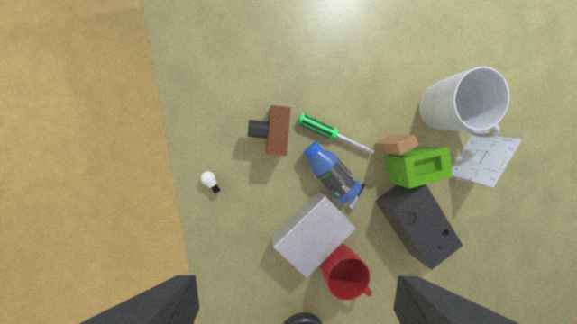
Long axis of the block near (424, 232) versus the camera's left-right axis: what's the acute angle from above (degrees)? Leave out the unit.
55
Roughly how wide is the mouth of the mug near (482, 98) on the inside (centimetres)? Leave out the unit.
9
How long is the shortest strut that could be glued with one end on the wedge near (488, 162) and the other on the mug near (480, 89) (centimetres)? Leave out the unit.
2
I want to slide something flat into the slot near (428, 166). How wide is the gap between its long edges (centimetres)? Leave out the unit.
3
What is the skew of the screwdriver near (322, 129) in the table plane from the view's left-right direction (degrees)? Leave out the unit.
24
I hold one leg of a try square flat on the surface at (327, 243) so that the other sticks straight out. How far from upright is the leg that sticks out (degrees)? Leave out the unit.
0
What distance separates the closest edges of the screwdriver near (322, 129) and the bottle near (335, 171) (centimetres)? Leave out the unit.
2
